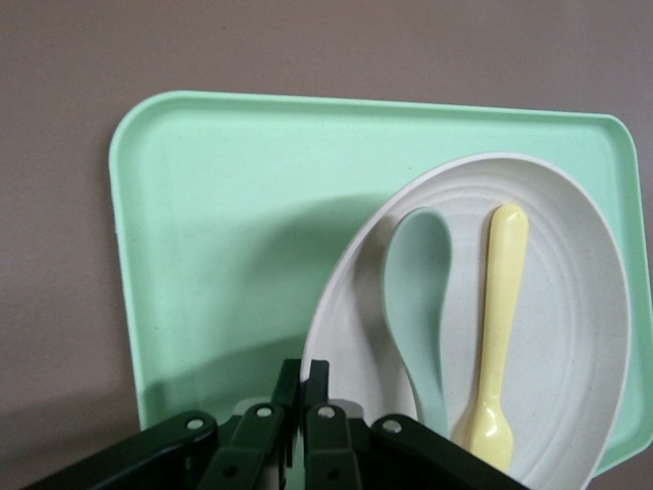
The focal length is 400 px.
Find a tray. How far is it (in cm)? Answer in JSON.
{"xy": [243, 193], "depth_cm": 19.6}
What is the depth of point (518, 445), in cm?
21.0
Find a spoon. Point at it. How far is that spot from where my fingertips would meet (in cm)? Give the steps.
Where the fingertips would meet: pixel (304, 399), depth ~ 16.4 cm
Spoon: pixel (418, 252), depth ~ 17.2 cm
Ahead = object depth - fingertip depth = 17.2 - 16.4 = 0.8 cm
Right of the fingertips ~ 4.9 cm
Down from the fingertips ~ -6.1 cm
Straight-line distance = sqrt(ahead**2 + right**2 + down**2) = sqrt(0.8**2 + 4.9**2 + (-6.1)**2) = 7.9 cm
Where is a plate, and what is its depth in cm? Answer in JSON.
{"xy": [569, 341], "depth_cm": 22.0}
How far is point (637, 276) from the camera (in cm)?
32.6
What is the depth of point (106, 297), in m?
0.171
